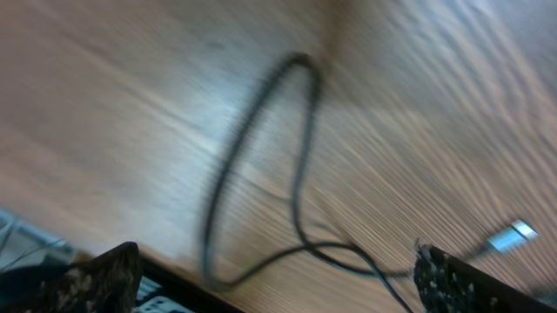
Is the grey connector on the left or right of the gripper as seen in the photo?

right

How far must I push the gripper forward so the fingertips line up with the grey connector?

0.088 m or so.

